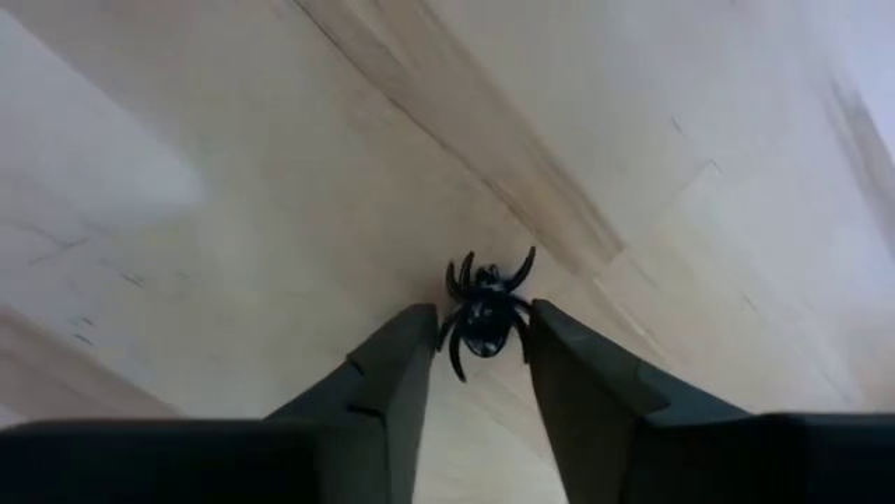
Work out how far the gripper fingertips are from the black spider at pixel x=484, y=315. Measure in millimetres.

approx. 5 mm

